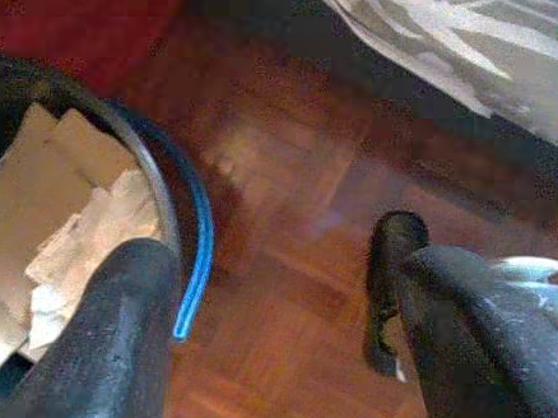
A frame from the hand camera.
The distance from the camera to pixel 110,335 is 6.4cm.
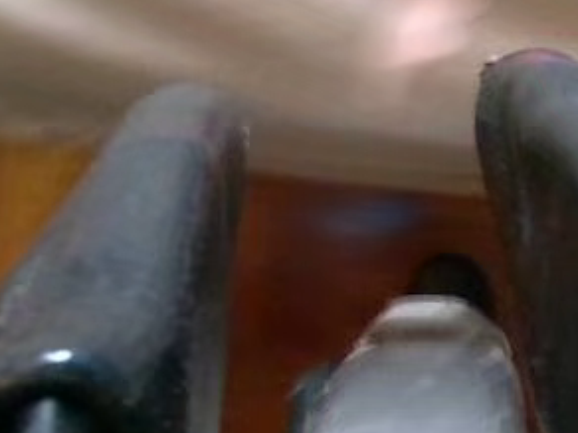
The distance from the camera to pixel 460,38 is 26.2cm.
